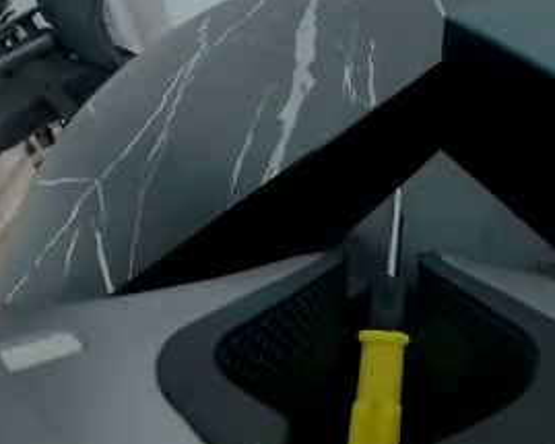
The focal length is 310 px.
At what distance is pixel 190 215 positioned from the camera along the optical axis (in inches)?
7.55

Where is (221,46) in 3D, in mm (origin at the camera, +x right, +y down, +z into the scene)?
(-63, -161, 280)

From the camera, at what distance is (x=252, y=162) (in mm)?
198

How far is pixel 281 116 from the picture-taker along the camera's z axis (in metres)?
0.210

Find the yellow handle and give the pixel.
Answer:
(376, 440)

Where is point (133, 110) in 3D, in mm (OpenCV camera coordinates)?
(-127, -85, 262)

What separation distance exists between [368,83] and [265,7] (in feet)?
0.635

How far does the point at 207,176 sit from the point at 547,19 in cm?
22.1

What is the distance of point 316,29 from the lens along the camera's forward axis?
257 millimetres

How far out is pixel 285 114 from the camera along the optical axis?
0.210m

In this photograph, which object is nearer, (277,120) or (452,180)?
(452,180)

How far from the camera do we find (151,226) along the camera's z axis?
197mm

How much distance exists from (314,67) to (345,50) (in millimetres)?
33

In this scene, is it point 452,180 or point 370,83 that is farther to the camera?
point 370,83

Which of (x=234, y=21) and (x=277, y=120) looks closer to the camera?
(x=277, y=120)

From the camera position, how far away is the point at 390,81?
197mm

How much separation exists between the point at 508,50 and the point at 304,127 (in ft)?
0.437

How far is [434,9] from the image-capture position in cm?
23.0
